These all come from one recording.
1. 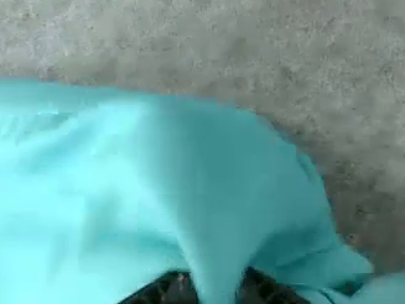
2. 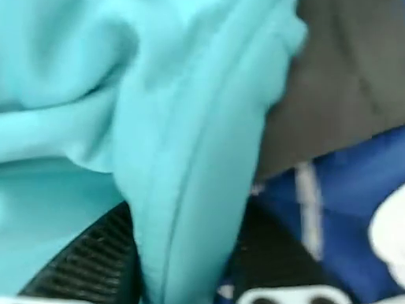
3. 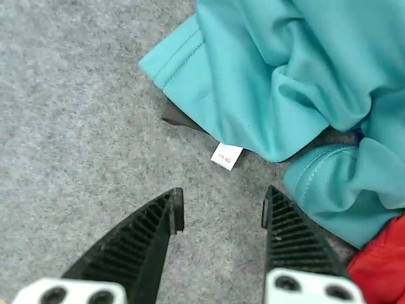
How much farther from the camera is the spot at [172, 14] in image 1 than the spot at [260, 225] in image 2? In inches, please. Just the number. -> 5.7
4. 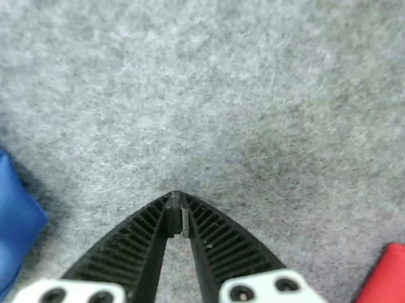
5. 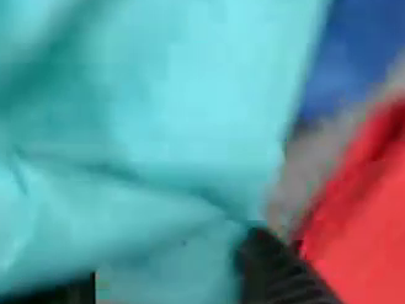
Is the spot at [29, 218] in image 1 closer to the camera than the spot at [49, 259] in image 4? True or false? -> False
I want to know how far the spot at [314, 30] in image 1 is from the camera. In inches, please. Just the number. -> 9.7
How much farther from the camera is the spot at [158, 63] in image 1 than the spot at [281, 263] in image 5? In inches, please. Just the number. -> 5.6
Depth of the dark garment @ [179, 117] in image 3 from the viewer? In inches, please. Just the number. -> 6.3
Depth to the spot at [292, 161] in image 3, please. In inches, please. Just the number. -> 6.6
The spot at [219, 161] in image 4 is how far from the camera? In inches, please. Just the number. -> 4.4
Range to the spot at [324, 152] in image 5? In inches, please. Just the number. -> 5.2
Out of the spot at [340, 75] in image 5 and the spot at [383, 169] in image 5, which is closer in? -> spot at [340, 75] in image 5
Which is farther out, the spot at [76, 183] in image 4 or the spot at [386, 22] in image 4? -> spot at [76, 183] in image 4
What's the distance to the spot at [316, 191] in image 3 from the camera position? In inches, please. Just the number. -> 6.0
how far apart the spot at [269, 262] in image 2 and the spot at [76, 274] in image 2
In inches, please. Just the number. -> 1.8
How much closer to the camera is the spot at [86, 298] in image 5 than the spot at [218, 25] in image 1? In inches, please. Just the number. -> 5.4
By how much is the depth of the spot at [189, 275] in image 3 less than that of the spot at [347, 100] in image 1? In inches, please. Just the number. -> 2.7
